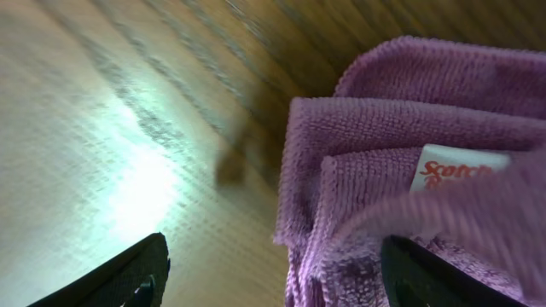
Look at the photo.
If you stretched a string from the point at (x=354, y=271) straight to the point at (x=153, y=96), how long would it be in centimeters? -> 10.1 cm
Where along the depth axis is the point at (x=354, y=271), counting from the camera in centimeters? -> 10.2 cm
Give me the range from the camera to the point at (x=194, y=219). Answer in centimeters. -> 12.7 cm
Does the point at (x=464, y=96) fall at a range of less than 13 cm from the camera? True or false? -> true
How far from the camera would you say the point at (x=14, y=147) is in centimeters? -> 11.7 cm
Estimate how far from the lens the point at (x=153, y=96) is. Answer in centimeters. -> 10.8 cm
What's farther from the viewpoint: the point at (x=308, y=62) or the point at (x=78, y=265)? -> the point at (x=78, y=265)
